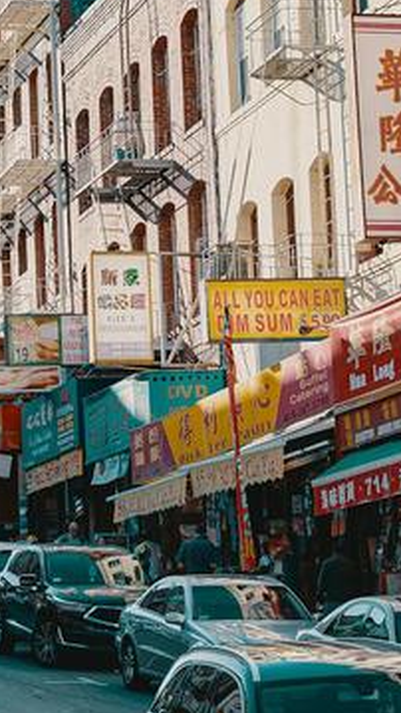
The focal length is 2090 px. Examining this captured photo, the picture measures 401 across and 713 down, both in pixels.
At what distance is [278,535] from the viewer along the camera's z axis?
31.0 meters

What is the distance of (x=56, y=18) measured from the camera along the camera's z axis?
4651 centimetres

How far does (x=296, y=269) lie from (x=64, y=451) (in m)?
11.4

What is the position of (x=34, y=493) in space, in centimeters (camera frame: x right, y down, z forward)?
(-385, 318, 4874)

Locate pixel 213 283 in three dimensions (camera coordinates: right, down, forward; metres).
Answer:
(0.18, -1.02, 29.13)

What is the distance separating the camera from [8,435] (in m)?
47.0

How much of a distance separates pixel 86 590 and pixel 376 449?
4.42m

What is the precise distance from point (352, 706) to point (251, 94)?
24.6m

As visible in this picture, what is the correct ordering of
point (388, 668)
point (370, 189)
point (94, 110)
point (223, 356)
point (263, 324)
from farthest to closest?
1. point (94, 110)
2. point (223, 356)
3. point (263, 324)
4. point (370, 189)
5. point (388, 668)

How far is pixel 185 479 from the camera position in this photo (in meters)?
31.0

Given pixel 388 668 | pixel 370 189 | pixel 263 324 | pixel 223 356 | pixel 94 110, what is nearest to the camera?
pixel 388 668

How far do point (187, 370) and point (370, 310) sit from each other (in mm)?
9805

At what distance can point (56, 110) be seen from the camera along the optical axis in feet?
151

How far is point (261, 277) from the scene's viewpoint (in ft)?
110

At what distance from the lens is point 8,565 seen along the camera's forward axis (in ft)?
96.4

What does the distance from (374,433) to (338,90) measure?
6.86 m

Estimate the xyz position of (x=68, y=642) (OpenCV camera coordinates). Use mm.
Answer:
(-1684, 3639, 26839)

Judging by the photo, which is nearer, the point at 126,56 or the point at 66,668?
the point at 66,668

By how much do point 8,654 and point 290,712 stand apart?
1906cm

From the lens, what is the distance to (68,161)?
45.2 meters

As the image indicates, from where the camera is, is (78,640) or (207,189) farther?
(207,189)

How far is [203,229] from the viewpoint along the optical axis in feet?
122

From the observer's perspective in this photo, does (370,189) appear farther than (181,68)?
No
